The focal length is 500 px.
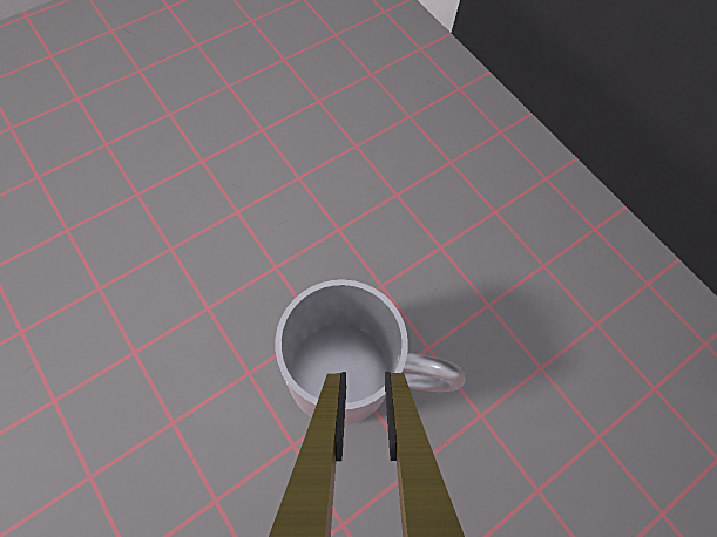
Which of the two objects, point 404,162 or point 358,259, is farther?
point 404,162

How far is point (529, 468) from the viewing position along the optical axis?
0.302 meters

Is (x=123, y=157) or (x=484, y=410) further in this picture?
(x=123, y=157)

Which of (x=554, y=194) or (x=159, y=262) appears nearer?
(x=159, y=262)

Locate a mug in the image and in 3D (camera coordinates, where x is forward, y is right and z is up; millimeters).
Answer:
(353, 346), at (321, -3, -50)

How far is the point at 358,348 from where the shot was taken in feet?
1.052

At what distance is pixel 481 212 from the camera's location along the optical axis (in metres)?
0.369

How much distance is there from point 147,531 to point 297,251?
189mm

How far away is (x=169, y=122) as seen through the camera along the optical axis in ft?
1.267

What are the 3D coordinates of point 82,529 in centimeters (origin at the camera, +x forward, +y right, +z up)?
(27.7, -15.3, -14.5)

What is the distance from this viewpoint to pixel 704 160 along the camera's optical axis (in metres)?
0.600

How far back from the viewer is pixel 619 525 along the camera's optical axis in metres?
0.292

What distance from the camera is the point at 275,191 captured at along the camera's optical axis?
1.204ft

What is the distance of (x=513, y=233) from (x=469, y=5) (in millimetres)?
577

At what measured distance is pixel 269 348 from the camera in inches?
12.67

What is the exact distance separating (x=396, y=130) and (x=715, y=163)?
0.439 m

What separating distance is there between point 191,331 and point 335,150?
17.0cm

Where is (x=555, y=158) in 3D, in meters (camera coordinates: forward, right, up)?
(0.391, 0.154, 0.086)
